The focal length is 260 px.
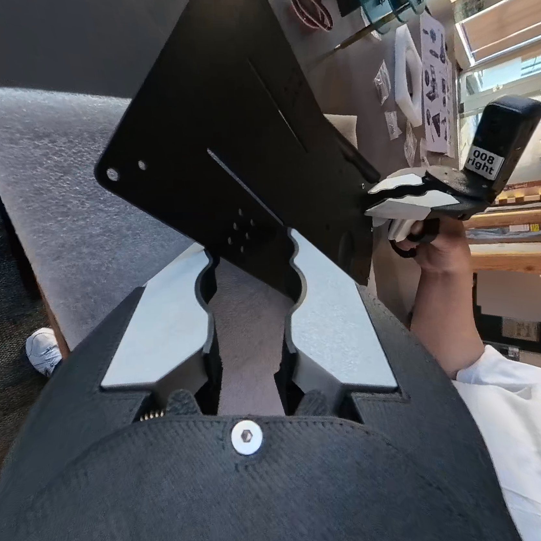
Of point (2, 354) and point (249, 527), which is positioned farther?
point (2, 354)

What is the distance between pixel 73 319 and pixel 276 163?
0.124 meters

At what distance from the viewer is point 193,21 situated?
9.6 centimetres

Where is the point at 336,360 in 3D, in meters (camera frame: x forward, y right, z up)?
(0.071, 0.017, -0.023)

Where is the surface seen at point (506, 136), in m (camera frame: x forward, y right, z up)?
(0.268, 0.234, 0.135)

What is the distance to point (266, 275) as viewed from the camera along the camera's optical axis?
0.504 ft

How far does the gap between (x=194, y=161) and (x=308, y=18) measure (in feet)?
0.709

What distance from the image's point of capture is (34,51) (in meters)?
0.088

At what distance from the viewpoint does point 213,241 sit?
12.2cm

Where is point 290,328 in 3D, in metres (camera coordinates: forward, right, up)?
(0.079, 0.006, -0.017)

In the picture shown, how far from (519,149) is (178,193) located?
35.2 cm

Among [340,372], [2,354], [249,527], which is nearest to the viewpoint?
[249,527]

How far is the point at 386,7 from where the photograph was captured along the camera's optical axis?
0.231 meters

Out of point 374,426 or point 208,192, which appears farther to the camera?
point 208,192

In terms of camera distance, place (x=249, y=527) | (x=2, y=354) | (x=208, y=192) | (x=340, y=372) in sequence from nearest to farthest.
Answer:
(x=249, y=527)
(x=340, y=372)
(x=208, y=192)
(x=2, y=354)

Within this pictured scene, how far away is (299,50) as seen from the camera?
0.216 meters

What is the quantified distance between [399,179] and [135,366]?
0.327 meters

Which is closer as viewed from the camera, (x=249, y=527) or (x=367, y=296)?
(x=249, y=527)

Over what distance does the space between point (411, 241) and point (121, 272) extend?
337 millimetres

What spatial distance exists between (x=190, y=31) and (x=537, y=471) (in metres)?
0.364

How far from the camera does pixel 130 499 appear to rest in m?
0.044

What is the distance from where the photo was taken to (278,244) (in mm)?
158

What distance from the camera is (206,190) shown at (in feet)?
0.372
